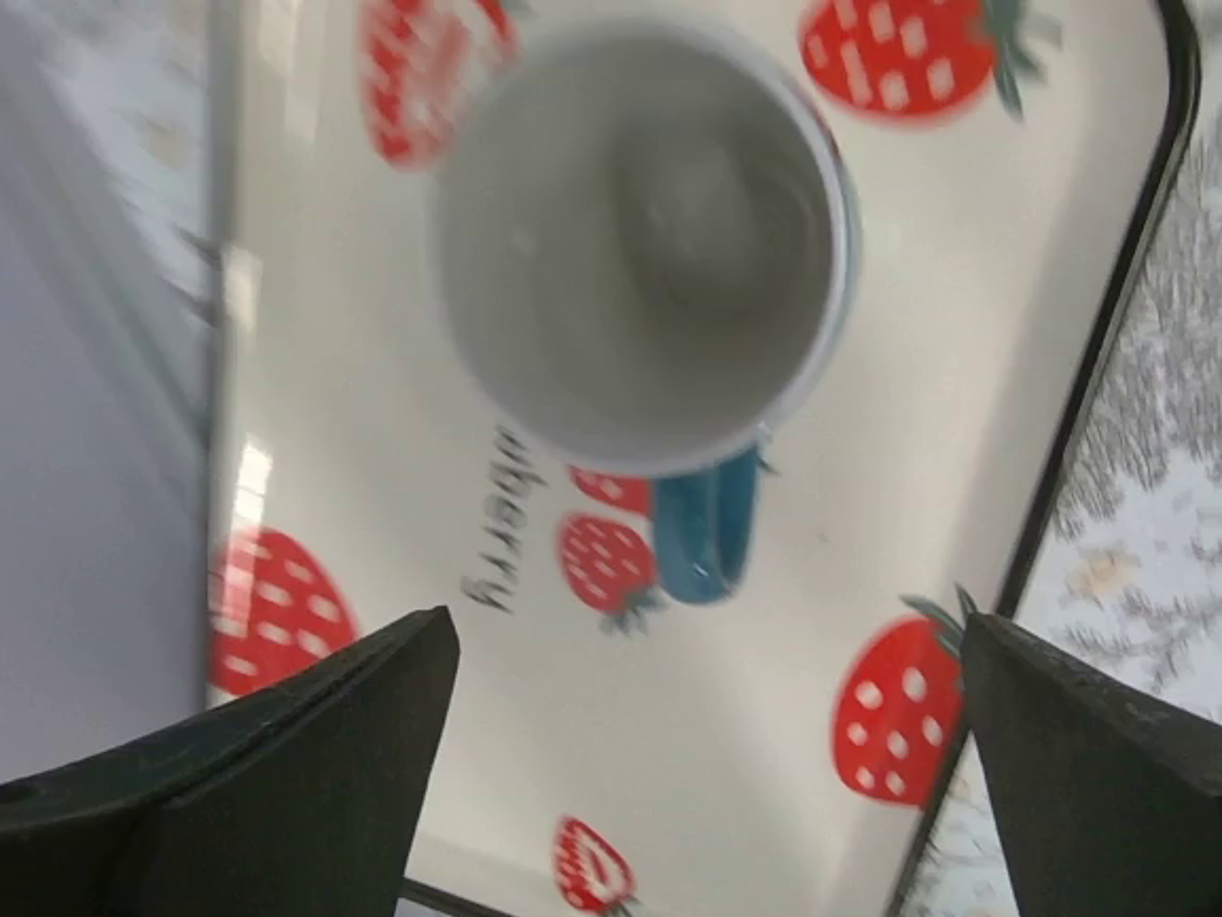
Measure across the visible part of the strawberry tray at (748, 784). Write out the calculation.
True span ≈ 27.8 cm
Edges: (215, 503), (1047, 508)
Apparent span = √((1047 − 215)² + (508 − 503)²) = 832 px
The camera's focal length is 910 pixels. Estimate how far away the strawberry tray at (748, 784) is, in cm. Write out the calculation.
Depth = focal length × true span ÷ apparent span = 910 × 27.8 ÷ 832 = 30.4 cm
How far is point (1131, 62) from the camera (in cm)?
22.5
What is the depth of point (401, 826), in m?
0.125
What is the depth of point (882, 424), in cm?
26.7
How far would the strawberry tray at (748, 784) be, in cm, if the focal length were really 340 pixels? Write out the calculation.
Depth = focal length × true span ÷ apparent span = 340 × 27.8 ÷ 832 = 11.4 cm
